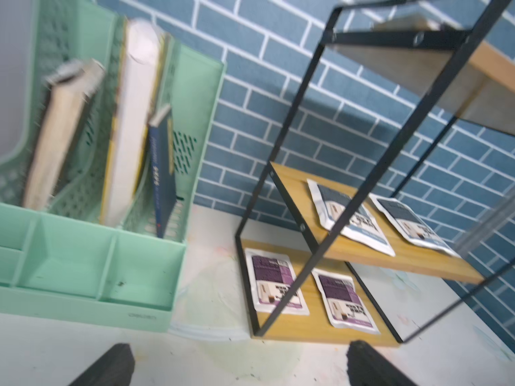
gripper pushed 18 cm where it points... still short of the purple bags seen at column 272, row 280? Yes.
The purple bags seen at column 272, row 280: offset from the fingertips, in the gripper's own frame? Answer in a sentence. The gripper should go 6 cm right, 19 cm down and 25 cm forward.
